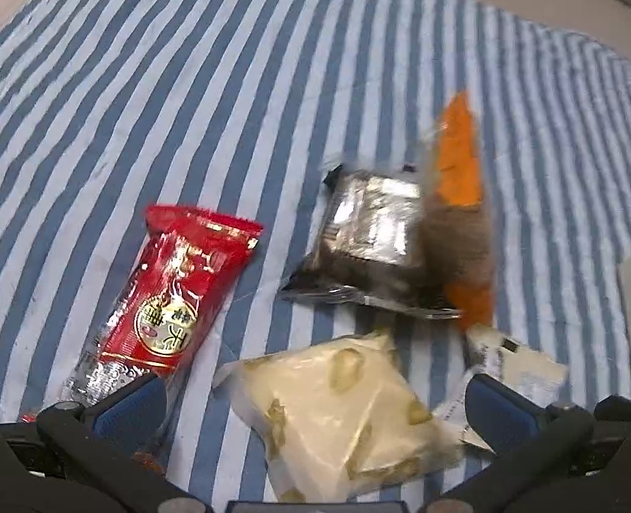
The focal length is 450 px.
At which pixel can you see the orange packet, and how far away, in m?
[459,192], 0.145 m

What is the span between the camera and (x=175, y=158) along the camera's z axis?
24.0cm

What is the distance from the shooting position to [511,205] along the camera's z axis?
0.936 feet

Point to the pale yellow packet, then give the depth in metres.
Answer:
[341, 413], 0.173 metres

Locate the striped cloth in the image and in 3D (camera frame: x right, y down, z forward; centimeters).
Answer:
(196, 72), at (-7.9, -12.3, 27.7)

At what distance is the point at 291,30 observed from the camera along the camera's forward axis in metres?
0.322

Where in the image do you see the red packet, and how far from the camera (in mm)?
(177, 296), 184 mm

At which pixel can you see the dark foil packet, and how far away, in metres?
(365, 236), 0.213 metres

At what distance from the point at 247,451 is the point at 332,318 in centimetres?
7.8

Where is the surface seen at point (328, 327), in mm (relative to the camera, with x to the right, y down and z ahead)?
(6, 35, 221)

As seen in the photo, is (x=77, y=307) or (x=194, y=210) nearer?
(x=77, y=307)

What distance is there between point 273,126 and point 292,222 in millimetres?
70

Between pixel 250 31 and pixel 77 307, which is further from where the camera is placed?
pixel 250 31

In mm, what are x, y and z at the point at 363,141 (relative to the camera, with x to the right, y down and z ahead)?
(30, -74, 283)

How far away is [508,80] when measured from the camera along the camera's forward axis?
0.349m

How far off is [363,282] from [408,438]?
7.5 cm

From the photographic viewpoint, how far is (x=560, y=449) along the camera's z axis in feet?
0.233

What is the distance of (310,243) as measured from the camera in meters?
0.237

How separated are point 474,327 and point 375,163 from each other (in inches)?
4.60

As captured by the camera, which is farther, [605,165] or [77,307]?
[605,165]

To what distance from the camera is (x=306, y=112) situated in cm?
28.4

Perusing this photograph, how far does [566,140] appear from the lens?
32.7 cm
